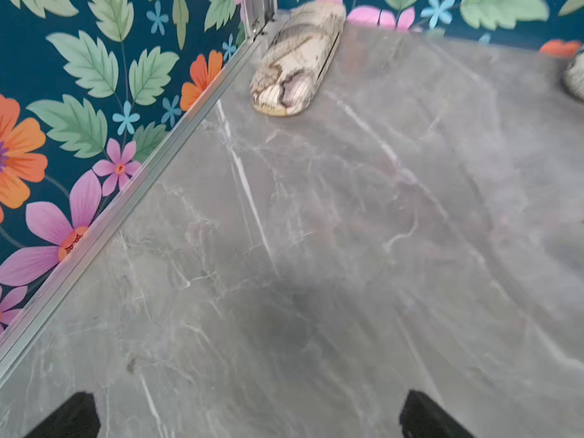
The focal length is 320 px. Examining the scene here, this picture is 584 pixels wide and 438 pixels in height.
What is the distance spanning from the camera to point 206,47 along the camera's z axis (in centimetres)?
37.3

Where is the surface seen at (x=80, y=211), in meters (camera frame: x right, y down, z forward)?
(-0.204, -0.007, 0.286)

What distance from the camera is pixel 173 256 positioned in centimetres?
25.4

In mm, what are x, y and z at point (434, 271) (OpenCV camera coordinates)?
(99, 35, 238)

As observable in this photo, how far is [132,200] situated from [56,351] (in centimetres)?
13.4

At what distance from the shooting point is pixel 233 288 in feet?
0.773

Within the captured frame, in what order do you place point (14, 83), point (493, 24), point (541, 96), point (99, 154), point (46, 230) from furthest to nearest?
point (493, 24) → point (541, 96) → point (99, 154) → point (46, 230) → point (14, 83)

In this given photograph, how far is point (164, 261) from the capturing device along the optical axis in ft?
0.827

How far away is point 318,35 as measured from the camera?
14.14 inches

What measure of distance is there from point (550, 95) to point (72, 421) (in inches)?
16.13

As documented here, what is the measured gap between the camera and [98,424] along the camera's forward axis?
9.1 centimetres

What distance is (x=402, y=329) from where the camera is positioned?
8.58 inches

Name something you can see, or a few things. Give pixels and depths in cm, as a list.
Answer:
- beige patterned pouch [294, 64]: 33.3 cm

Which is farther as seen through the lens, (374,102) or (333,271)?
(374,102)

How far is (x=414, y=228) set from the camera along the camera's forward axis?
25.6 centimetres

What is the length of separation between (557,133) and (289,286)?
259 millimetres

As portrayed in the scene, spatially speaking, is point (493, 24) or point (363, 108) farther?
point (493, 24)

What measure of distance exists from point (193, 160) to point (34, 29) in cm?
15.1
